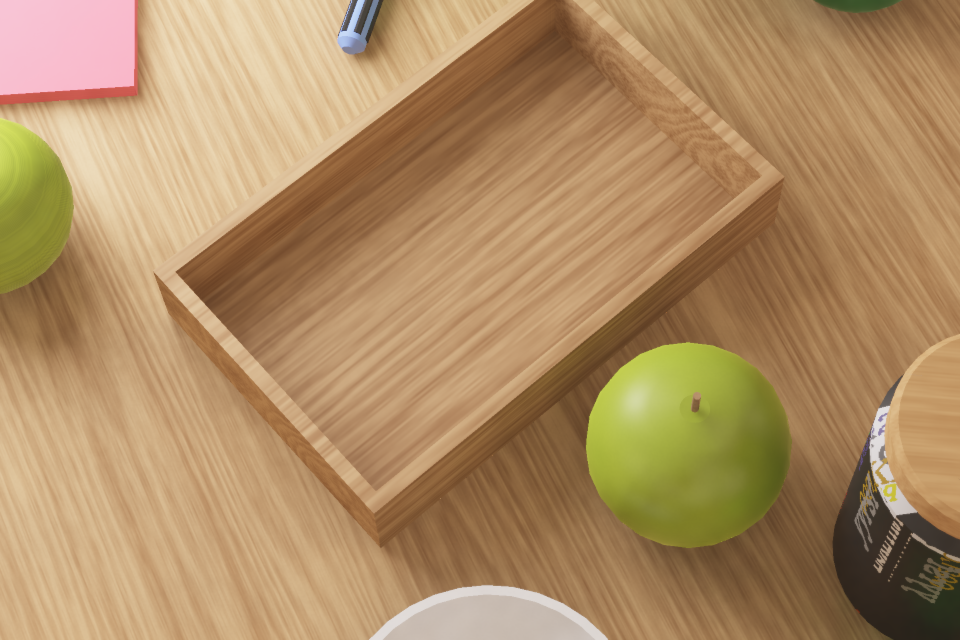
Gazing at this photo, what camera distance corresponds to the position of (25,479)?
71.3 centimetres

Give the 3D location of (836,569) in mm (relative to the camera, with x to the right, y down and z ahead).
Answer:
(116, 81, 685)

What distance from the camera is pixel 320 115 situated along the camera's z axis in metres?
0.771

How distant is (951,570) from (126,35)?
36.3 centimetres

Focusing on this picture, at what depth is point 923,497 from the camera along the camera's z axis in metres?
0.585

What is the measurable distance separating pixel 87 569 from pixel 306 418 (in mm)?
91

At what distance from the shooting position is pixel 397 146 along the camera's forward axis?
75.7cm

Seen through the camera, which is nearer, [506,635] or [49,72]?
[506,635]

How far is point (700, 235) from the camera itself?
708 mm

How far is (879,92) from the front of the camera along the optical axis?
2.524 feet

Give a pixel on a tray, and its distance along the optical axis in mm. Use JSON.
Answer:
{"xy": [468, 253], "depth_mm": 742}

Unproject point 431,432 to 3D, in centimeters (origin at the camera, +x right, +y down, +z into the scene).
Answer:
(-1.6, 3.8, 71.3)

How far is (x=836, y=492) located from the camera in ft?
2.310

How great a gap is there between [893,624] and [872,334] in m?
0.111

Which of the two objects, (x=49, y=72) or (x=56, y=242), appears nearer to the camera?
(x=56, y=242)

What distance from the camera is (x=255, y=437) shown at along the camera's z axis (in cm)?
71.7

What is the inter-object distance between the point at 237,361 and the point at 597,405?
119mm
